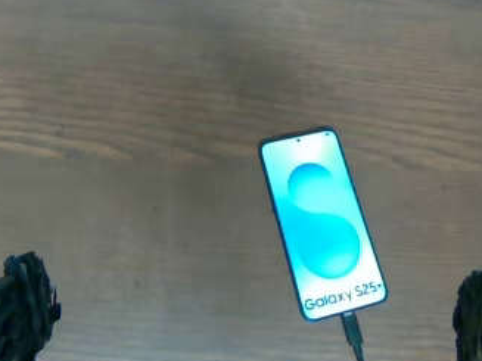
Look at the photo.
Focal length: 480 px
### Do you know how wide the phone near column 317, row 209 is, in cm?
The real-world width of the phone near column 317, row 209 is close to 7.4 cm.

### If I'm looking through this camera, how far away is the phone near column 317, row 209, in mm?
Relative to the camera, the phone near column 317, row 209 sits at a depth of 422 mm.

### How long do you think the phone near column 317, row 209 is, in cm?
Lengthwise, the phone near column 317, row 209 comes in at around 16.0 cm.

